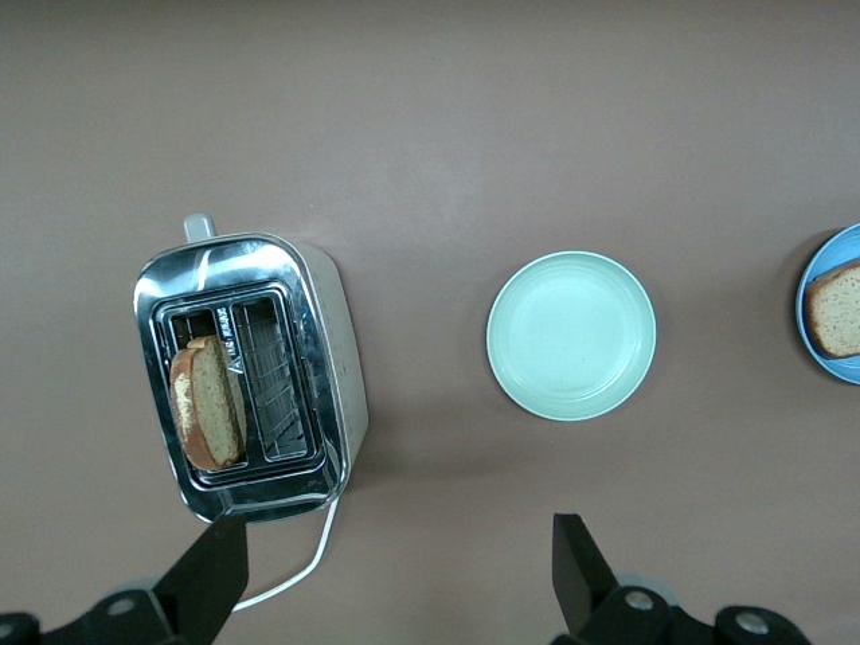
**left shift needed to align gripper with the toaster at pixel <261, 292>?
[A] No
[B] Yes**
B

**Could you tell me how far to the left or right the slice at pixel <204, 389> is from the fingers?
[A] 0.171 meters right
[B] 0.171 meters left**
B

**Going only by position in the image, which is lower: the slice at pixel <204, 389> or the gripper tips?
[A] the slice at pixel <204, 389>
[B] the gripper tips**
B

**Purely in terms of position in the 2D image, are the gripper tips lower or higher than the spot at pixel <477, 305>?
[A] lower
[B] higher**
A

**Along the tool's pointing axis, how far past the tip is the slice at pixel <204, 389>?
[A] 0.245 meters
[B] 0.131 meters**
A

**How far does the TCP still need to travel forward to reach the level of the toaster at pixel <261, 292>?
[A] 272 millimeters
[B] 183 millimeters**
A

